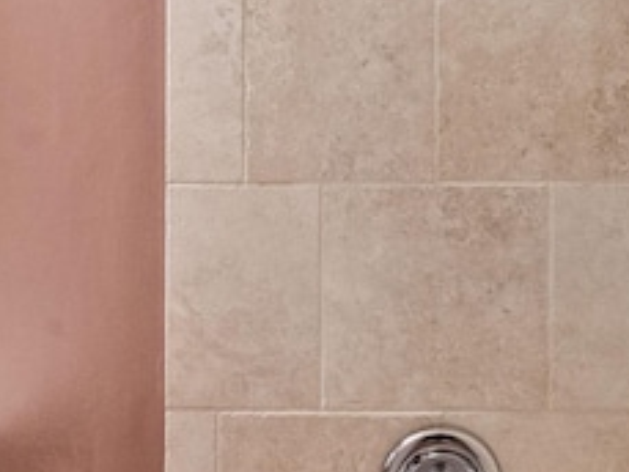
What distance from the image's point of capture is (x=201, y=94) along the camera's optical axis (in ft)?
3.92

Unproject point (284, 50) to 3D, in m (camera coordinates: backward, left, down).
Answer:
(-1.17, 0.04, -0.24)

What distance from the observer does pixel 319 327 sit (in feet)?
3.98

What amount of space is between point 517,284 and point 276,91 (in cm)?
40

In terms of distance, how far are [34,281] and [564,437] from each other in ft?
2.45

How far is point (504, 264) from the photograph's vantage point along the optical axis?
1.17 m

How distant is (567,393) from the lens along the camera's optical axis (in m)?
1.18

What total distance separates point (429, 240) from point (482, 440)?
0.87 ft

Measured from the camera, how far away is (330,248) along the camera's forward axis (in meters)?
1.20

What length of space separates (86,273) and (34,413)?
207 mm

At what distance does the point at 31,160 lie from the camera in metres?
1.30

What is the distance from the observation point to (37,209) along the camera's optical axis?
1.31 m

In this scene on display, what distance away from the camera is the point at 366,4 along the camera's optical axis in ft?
3.77

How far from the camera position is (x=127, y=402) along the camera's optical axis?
52.1 inches

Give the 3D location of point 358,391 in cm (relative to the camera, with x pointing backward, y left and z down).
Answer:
(-121, -6, 20)

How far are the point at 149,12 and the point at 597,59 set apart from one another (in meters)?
0.61

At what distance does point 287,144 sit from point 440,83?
0.70 feet

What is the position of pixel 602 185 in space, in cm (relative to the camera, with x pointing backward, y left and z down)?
(-114, -37, -7)
